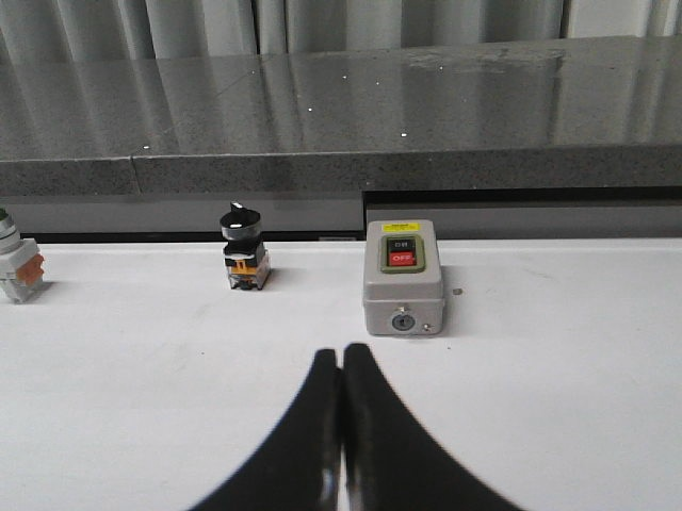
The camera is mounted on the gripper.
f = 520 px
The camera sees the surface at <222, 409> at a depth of 0.34 m.
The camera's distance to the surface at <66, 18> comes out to 1.08 m.
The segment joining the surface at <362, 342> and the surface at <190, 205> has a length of 0.25 m.
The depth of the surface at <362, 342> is 0.39 m.
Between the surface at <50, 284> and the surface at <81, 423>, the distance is 0.20 m.
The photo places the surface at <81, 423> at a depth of 0.34 m.
